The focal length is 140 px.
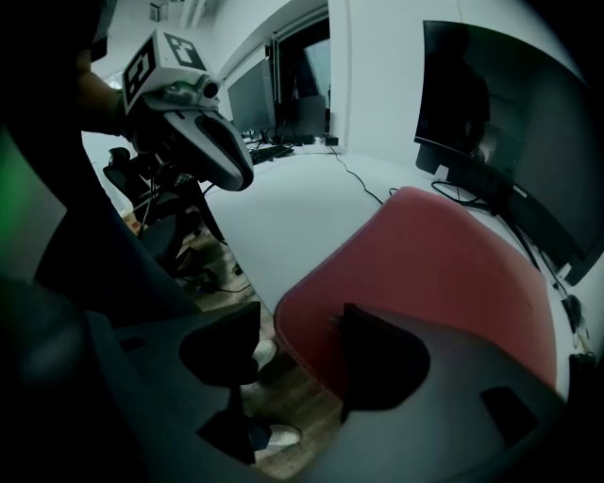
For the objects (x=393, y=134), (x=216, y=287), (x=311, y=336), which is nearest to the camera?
(x=311, y=336)

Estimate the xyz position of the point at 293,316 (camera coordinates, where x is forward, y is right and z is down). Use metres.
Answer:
(0.106, -0.006, 0.064)

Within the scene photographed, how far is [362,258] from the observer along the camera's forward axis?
14.7cm

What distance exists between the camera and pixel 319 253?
0.159 m

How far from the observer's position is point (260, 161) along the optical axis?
0.458 metres

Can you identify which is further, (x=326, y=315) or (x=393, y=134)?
(x=393, y=134)

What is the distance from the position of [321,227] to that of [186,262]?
1493 millimetres

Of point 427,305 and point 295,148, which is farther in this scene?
point 295,148

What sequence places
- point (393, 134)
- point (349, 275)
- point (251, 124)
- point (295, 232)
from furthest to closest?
point (251, 124), point (393, 134), point (295, 232), point (349, 275)

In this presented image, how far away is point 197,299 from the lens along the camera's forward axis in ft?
2.893

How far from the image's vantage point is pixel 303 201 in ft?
0.805

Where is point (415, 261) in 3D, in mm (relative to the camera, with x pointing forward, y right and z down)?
(137, 131, 29)

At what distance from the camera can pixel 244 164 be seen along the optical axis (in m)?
0.133

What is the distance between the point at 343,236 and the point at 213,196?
28.6 centimetres

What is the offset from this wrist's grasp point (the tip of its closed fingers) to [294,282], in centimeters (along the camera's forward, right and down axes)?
(2.7, 0.1, -0.9)

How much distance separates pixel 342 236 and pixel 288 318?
11.7cm

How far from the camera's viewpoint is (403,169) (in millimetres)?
414

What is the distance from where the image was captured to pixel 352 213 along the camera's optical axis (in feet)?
0.703

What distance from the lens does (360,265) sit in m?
0.140

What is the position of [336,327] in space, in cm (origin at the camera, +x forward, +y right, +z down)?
(9.8, 2.7, 7.0)

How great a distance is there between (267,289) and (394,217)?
205 mm

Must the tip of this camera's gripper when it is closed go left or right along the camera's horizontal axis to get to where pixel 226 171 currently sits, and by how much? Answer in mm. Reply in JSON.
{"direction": "left", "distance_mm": 61}

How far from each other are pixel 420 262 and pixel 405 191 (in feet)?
0.680

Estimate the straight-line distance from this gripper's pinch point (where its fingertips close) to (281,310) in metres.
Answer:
0.013

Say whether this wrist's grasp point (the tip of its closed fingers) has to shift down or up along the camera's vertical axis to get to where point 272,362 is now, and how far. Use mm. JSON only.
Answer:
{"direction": "down", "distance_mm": 638}

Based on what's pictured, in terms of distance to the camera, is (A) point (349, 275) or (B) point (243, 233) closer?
(A) point (349, 275)

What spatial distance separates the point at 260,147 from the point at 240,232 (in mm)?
787
